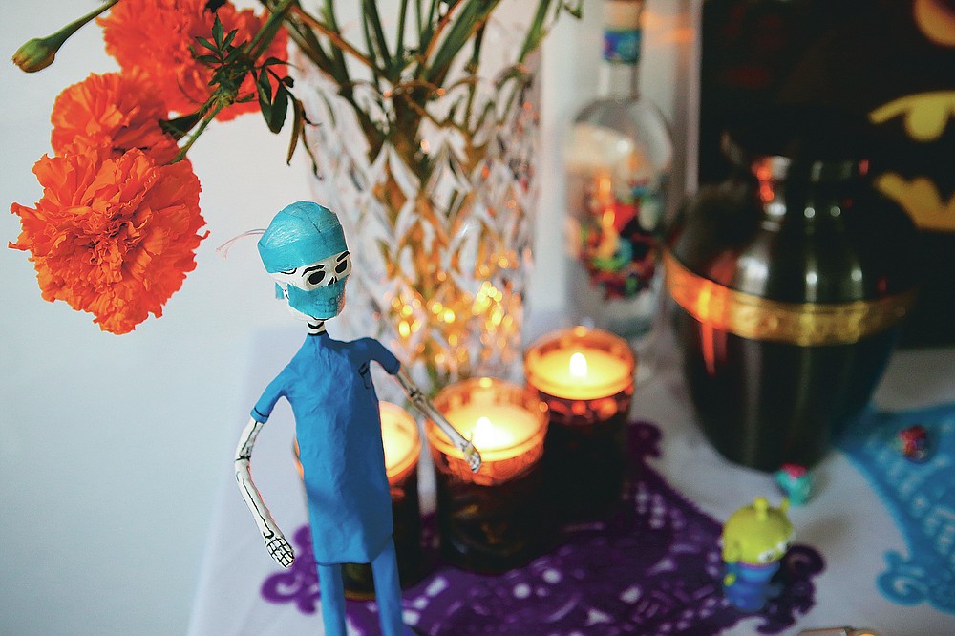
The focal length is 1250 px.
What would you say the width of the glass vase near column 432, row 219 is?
12.3 cm or so.
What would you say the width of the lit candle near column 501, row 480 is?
6.6 cm or so.
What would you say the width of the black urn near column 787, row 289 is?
15.5 cm or so.
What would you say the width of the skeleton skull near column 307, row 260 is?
4.3 cm or so.
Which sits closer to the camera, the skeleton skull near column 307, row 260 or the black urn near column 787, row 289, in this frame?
The skeleton skull is the nearer one.
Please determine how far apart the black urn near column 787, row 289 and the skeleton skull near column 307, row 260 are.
Looks like 31.7 cm.
